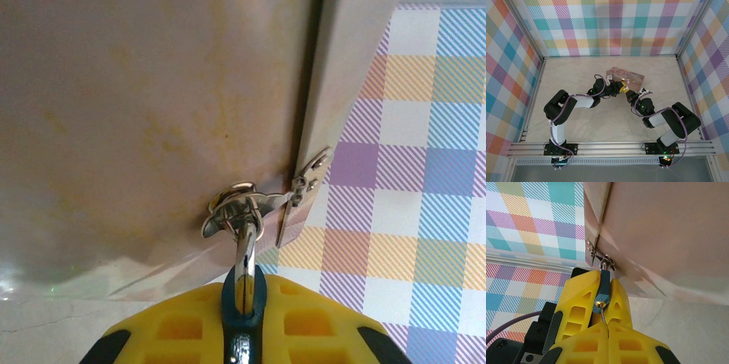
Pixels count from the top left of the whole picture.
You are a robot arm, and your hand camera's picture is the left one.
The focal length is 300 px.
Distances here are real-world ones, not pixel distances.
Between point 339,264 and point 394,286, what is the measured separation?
0.113 metres

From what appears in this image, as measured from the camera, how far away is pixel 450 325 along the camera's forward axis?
0.569m

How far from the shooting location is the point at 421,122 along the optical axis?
574mm

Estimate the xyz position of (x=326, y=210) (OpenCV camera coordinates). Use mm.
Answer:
(177, 57, 602)

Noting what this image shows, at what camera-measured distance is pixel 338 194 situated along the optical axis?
0.598 meters

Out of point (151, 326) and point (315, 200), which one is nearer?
point (151, 326)

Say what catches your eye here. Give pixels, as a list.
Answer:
- pinkish tin [135,129]
- blue padlock [243,304]

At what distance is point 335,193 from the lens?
1.965ft

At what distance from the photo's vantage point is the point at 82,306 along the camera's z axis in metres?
0.250

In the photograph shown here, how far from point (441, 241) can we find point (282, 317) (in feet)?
2.090

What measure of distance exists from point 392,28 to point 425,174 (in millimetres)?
294

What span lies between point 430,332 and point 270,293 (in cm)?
67.0

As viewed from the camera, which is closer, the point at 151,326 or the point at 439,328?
the point at 151,326

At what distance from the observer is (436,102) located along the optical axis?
1.869ft

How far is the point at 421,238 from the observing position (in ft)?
1.887

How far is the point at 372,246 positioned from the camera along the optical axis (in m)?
0.589

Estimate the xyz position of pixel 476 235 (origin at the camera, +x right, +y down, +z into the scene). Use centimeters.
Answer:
(45.2, 10.0, 56.0)

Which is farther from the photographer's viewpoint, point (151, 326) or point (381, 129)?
point (381, 129)
